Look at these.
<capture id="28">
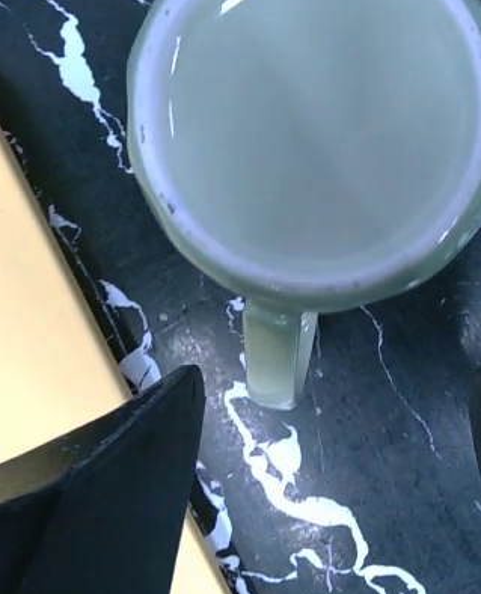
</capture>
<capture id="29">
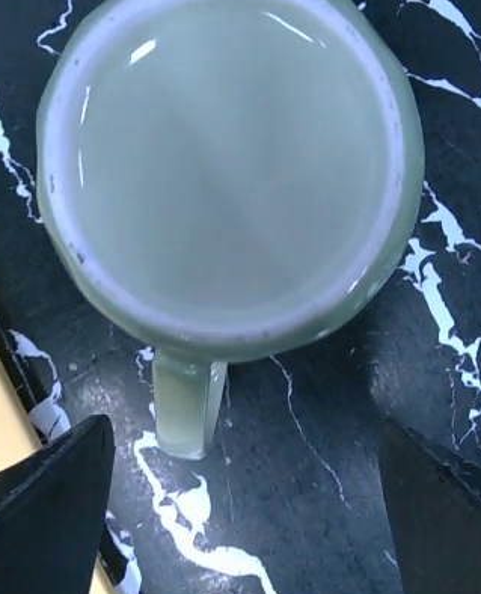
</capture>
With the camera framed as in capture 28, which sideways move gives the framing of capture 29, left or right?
right

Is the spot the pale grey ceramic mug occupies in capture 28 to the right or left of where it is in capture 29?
right

